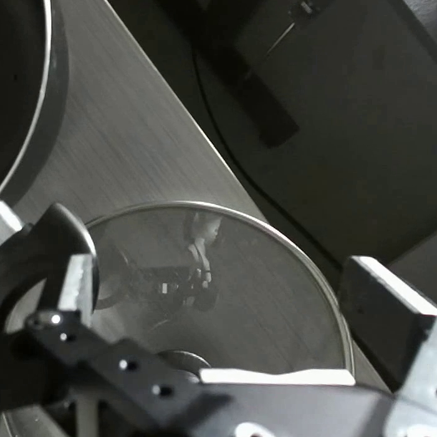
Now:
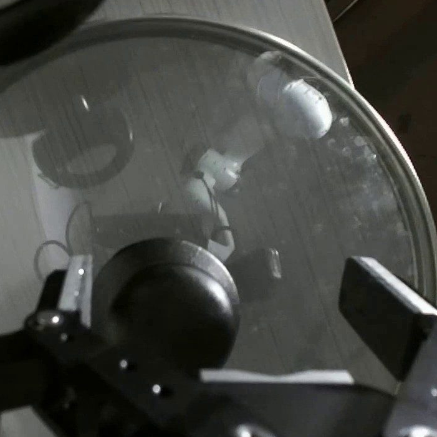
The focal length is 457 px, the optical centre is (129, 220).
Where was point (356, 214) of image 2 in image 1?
[286, 290]
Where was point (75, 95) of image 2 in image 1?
hidden
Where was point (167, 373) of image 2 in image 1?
on the gripper
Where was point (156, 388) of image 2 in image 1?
on the gripper
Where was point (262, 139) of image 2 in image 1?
[211, 260]
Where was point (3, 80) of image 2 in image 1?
hidden
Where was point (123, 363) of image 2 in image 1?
on the gripper
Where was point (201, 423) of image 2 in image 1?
on the gripper
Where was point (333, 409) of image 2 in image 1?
on the gripper
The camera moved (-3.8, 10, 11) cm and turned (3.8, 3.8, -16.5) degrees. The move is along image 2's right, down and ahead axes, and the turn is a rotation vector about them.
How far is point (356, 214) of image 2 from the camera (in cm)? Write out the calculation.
Match in image 1: (286, 290)
Lens distortion: small
Corrected for the turn = (286, 290) rotated by (-3.8, -3.8, 16.5) degrees = (225, 357)
Disparity in y = 357 − 214 = 143 px
Pixels from centre = 357 − 220 = 137 px
Depth = (focal length × move down − pixels from centre × move ahead) ÷ disparity = (457 × 10 − 137 × 11) ÷ 143 = (4570 − 1507) ÷ 143 = 3063 ÷ 143 = 21.4 cm
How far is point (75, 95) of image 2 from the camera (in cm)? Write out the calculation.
Match in image 1: hidden, so can't triangulate
Depth by eye ≈ 21.2 cm
